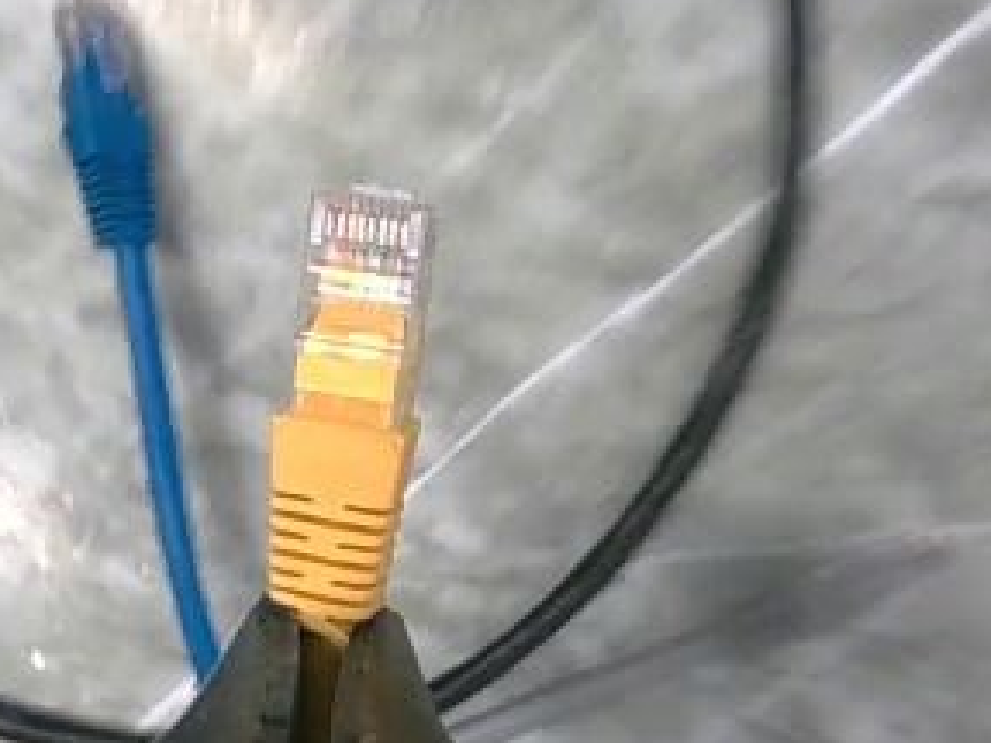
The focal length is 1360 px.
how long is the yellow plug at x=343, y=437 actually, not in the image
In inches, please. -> 1.7
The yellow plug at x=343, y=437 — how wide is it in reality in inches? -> 0.5
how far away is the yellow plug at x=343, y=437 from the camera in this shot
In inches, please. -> 5.1
